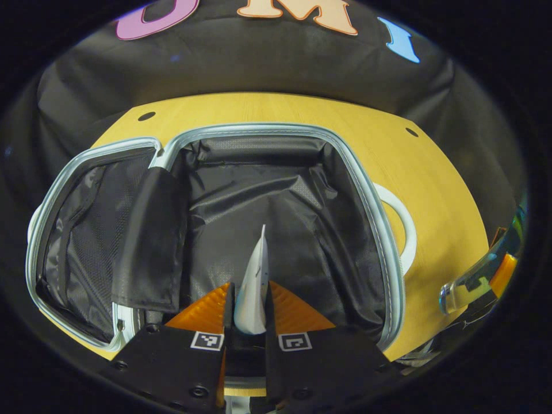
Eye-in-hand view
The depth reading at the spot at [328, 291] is 17cm.
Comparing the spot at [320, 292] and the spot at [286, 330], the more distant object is the spot at [320, 292].
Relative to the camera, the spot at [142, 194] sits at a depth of 15cm.
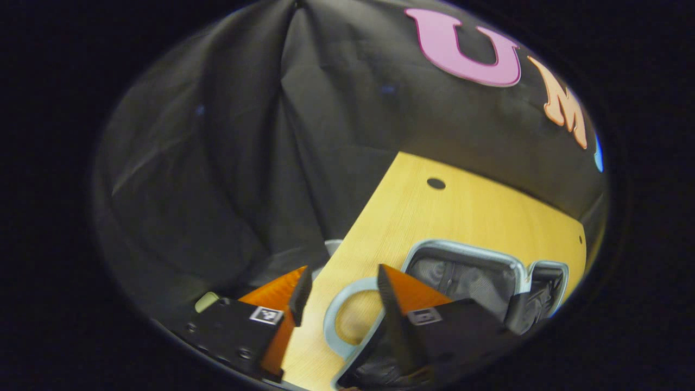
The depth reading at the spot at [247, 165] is 54cm.
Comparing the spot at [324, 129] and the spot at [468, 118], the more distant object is the spot at [324, 129].
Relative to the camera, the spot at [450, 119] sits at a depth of 35cm.
